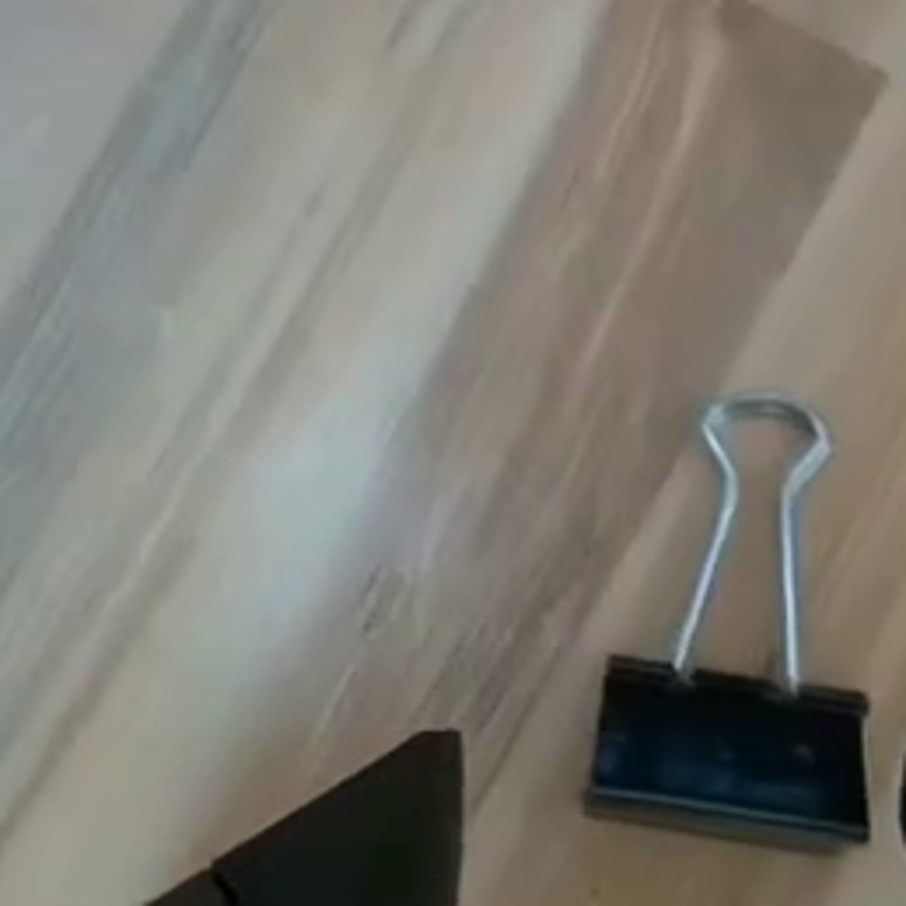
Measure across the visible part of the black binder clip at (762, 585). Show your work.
True size: about 5.6 cm
Edge pixels: (724, 835), (791, 403)
Size in pixels = sqrt((791 - 724)^2 + (835 - 403)^2) = 437 px
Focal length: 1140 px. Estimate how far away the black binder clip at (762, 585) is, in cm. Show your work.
Depth = focal length * true size / size in pixels = 1140 * 5.6 / 437 = 14.6 cm
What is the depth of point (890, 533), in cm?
14.6
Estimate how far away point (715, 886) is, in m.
0.142
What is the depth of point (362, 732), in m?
0.143
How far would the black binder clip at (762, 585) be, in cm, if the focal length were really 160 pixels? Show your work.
Depth = focal length * true size / size in pixels = 160 * 5.6 / 437 = 2.1 cm
